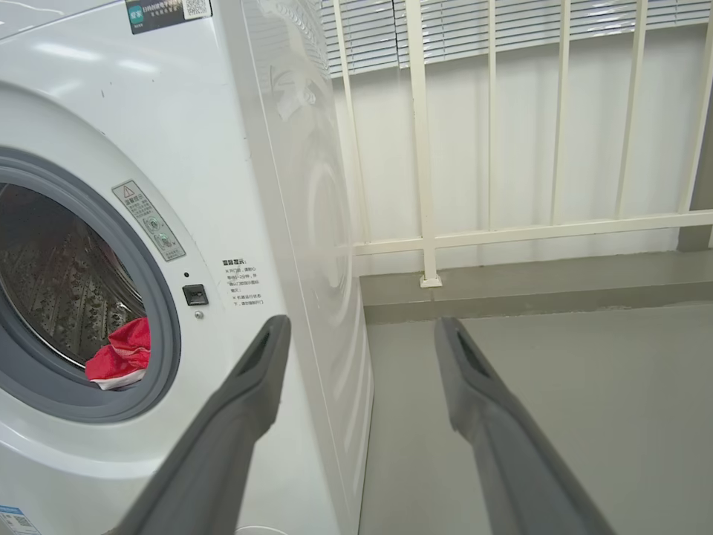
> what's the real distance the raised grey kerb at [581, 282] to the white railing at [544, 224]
22.3 centimetres.
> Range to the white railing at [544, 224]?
117.1 centimetres.
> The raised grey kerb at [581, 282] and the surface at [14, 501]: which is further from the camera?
The raised grey kerb at [581, 282].
